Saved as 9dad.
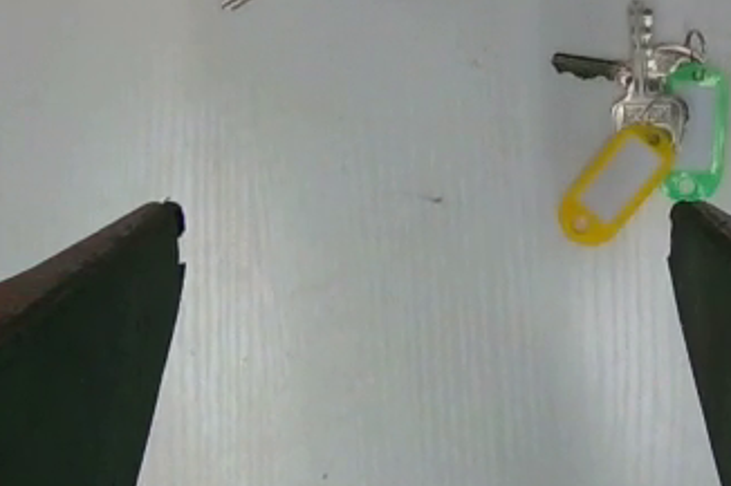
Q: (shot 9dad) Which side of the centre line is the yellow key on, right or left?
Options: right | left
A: right
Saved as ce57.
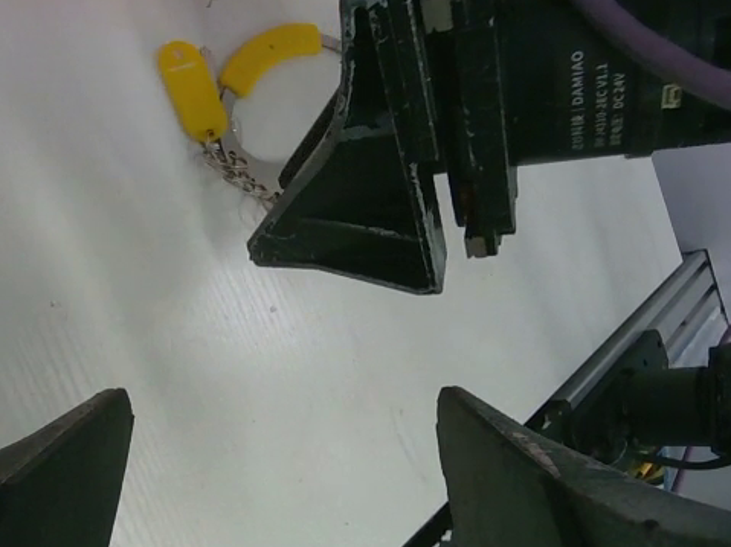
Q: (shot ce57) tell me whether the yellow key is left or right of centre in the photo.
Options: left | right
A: left
